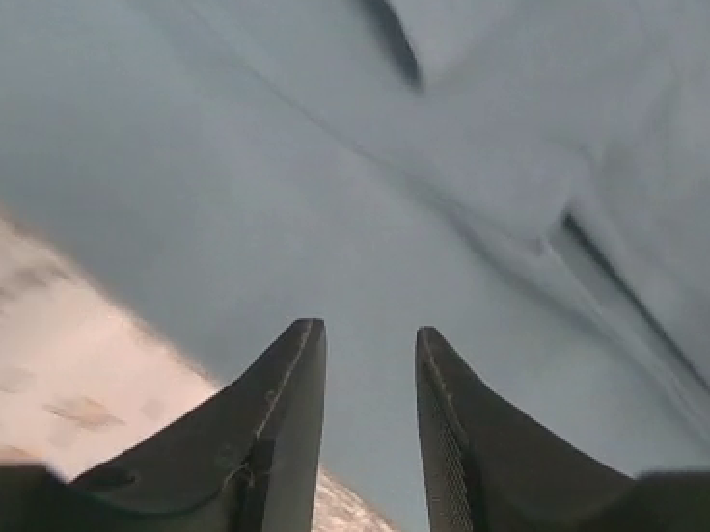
| lens-to-shirt at pixel (348, 31) distance | 24.7 cm |
| line length the shirt at pixel (348, 31) to point (411, 70) | 2.6 cm |
| direct distance point (16, 54)–point (600, 361) | 23.0 cm |
| point (361, 274) distance from lens | 26.0 cm |
